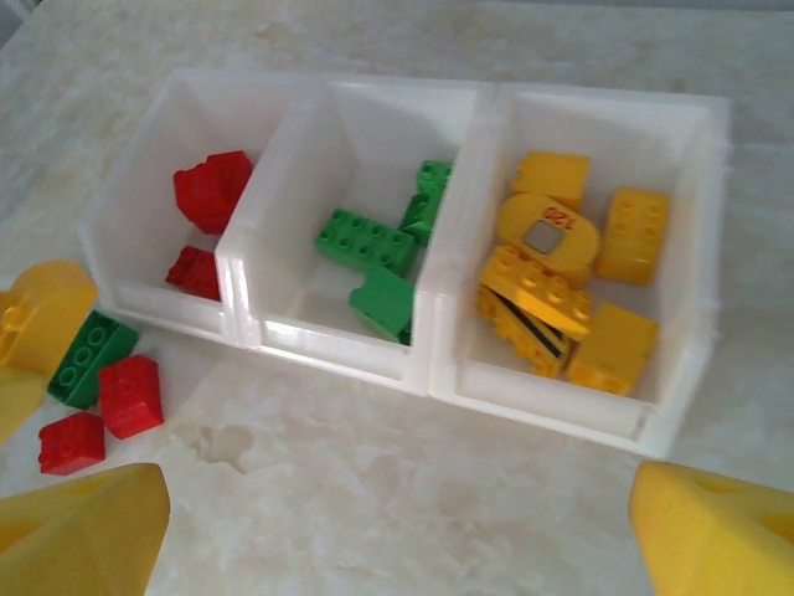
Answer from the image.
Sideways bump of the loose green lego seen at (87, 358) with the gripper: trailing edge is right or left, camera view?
right
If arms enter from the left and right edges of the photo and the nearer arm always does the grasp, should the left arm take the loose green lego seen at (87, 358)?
yes
